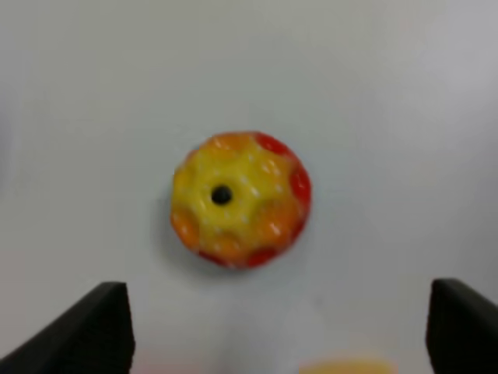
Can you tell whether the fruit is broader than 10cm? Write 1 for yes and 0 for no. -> 0
